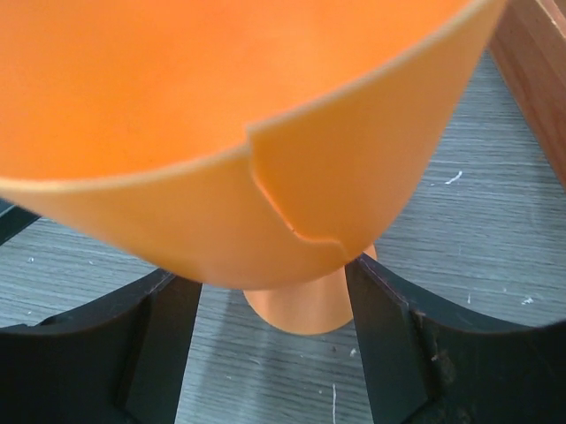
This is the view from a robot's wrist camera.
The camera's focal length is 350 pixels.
Going by depth from the camera, is point (42, 228) the nearer one relative to point (549, 117)? (Y/N) Answer: N
Depth check: is point (441, 405) in front of point (527, 64) from the camera's point of view? (Y/N) Answer: Y
Which is closer to the camera if you compare point (148, 132) and point (505, 128)? Answer: Should be point (148, 132).
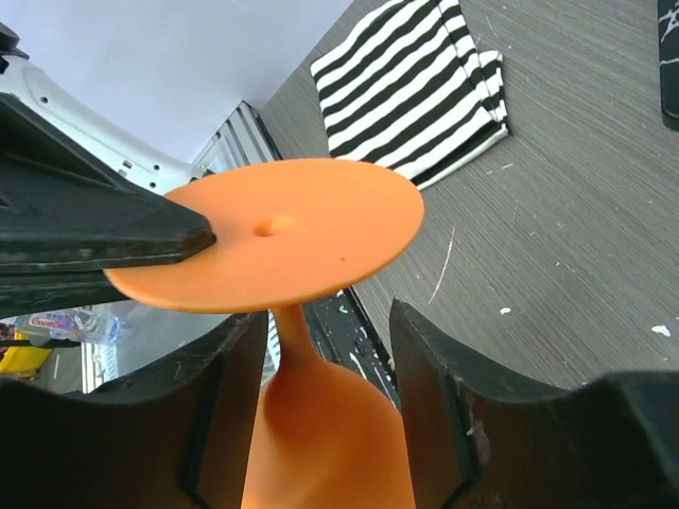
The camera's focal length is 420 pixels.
Going by depth from the camera, is point (537, 326) the nearer one relative to point (271, 261)? (Y/N) Answer: N
Depth check: is point (520, 24) in front of point (501, 302) from the camera's point of view? (Y/N) Answer: N
Which is closer to the camera if you compare point (455, 145) and point (482, 443)? Answer: Should be point (482, 443).
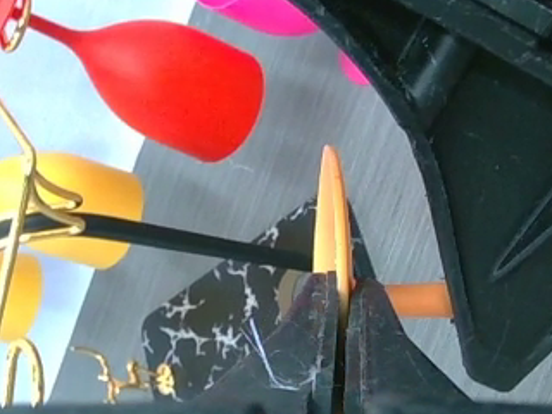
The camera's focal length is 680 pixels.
Going by depth from the camera, is point (33, 164) the nearer one relative to point (520, 330)? (Y/N) Answer: N
Depth check: is point (411, 282) in front of point (406, 302) from the camera's point of view? (Y/N) Answer: N
Which is closer to the camera if you compare point (123, 333) and point (26, 206)? Answer: Should be point (26, 206).
